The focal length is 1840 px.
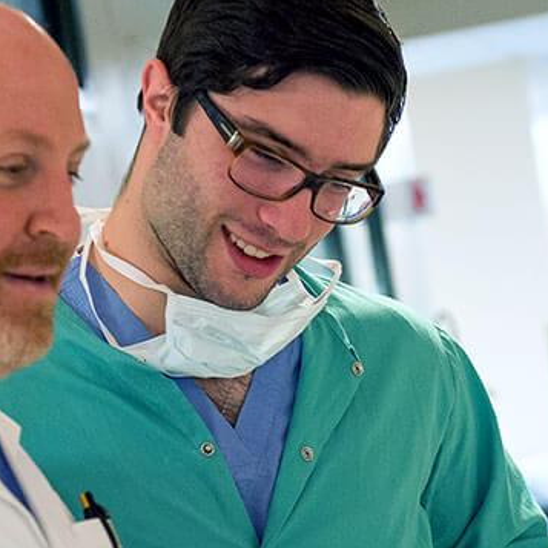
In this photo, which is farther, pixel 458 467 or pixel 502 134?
pixel 502 134

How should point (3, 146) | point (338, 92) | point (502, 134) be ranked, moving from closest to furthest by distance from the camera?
point (3, 146)
point (338, 92)
point (502, 134)

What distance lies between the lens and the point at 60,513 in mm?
1404

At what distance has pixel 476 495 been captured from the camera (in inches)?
81.3

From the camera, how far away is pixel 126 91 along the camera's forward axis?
491 centimetres

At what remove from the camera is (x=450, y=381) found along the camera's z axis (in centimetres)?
203

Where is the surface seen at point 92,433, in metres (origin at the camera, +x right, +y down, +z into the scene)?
(-0.17, 0.15, 1.76)

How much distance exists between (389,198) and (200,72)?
6.58 meters

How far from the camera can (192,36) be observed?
186 cm

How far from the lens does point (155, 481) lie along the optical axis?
5.70ft

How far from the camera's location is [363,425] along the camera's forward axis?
1870mm

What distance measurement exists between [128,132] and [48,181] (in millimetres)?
3576

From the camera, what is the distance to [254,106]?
1808 mm

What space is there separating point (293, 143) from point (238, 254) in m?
0.13

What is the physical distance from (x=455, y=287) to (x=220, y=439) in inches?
346

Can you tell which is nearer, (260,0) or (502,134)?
(260,0)

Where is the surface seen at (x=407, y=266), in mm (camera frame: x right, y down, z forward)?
(623, -35, 8604)

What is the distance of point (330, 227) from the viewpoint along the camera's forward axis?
193 centimetres

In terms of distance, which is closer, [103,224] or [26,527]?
[26,527]

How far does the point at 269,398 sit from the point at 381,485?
5.7 inches

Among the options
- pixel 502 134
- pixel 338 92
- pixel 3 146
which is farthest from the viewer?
pixel 502 134

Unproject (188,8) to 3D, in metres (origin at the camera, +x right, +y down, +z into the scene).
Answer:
(-0.09, -0.27, 1.89)

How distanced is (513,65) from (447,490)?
8.83 meters
